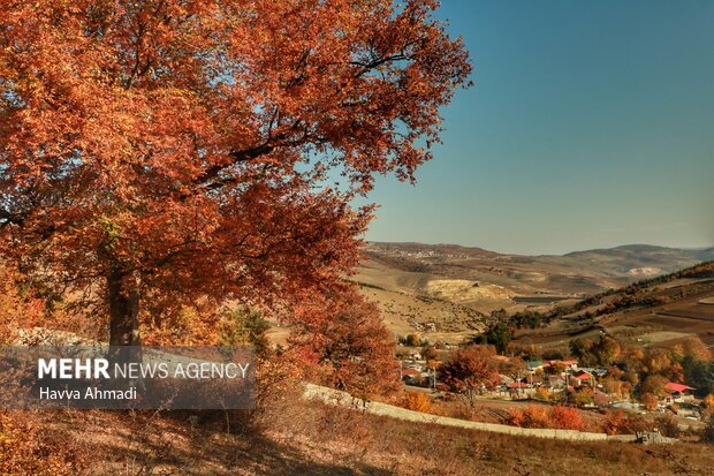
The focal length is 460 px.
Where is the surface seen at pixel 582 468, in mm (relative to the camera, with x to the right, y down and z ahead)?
(8684, 8884, 17844)

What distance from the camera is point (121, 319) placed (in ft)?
34.7

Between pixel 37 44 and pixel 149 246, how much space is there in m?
3.29

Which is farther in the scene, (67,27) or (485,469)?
(485,469)

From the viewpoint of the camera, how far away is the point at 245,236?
8.05 metres

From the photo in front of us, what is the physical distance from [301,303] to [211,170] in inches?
126

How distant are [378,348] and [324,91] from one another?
2906 centimetres

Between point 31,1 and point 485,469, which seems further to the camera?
point 485,469

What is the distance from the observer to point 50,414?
875 centimetres

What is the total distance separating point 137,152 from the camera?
23.6 ft

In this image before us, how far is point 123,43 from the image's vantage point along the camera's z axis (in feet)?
29.4

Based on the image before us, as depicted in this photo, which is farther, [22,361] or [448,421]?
[448,421]

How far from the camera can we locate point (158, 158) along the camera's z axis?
23.3ft

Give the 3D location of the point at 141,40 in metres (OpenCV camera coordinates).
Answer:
(-4.18, -3.81, 8.95)

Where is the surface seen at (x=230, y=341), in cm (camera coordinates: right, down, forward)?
(-858, 705, 3147)

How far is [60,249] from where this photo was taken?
8531mm

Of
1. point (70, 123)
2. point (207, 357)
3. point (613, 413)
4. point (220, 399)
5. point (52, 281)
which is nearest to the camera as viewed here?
point (70, 123)

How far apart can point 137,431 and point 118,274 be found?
10.8ft

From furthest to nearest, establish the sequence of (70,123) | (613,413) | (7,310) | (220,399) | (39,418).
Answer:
(613,413) > (7,310) > (220,399) > (39,418) > (70,123)

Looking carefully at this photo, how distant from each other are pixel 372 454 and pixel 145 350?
308 inches

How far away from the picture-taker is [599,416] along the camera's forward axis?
49.5 metres

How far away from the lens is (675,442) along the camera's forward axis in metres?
27.8

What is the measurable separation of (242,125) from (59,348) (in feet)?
32.0
